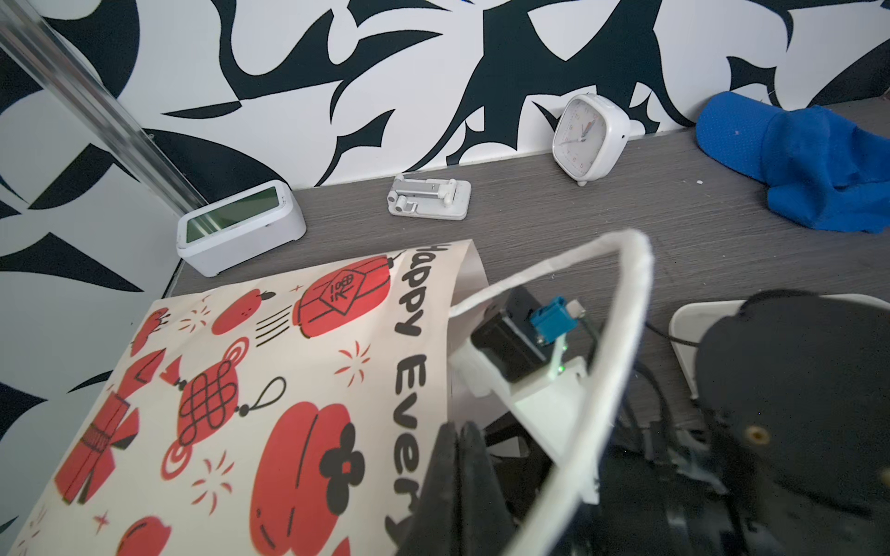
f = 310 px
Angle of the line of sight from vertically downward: 35°
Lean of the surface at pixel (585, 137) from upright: 14°
